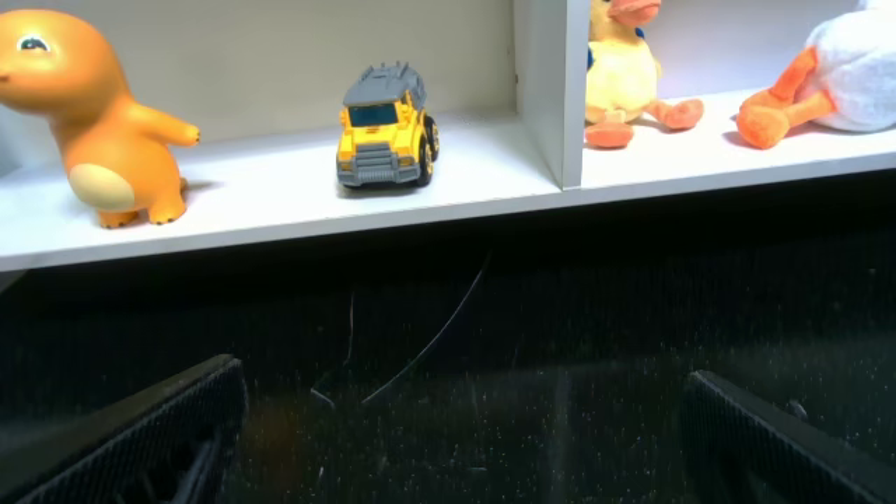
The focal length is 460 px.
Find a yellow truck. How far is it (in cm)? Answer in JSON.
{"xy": [389, 132], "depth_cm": 30.9}
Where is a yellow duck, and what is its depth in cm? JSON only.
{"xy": [623, 74], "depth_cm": 33.1}
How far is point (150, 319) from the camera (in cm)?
38.9
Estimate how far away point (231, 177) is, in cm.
38.2
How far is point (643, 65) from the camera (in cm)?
33.1
